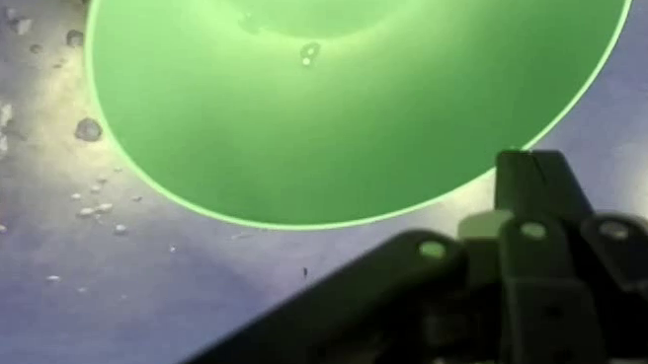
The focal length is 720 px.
1. What's the z-distance of point (445, 243) from the camera? (in cm)
Maybe 12.2 centimetres.
2. Does the camera see point (115, 320) from a shorter distance than point (267, 87)? Write 1 for yes and 0 for no.
0
3. What's the distance from my viewpoint to point (93, 334)? (in cm)
42.8 centimetres from the camera.
4. Depth reading at point (270, 17)? (in cm)
About 27.5 centimetres.
5. Depth estimate for point (441, 122), please. (in cm)
About 28.8 centimetres from the camera.
6. Along the viewing direction, how far away is point (15, 27)? (in cm)
Around 26.3 centimetres.
